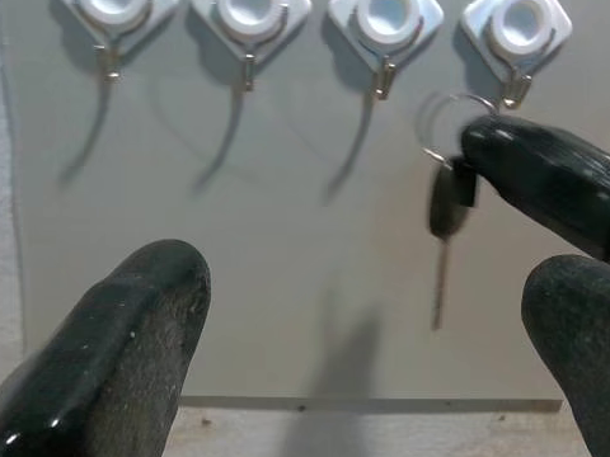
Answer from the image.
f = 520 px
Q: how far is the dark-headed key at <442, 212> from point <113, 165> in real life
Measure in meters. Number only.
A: 0.15
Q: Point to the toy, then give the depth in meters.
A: not in the image
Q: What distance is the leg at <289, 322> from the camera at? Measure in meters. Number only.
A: no leg in this image
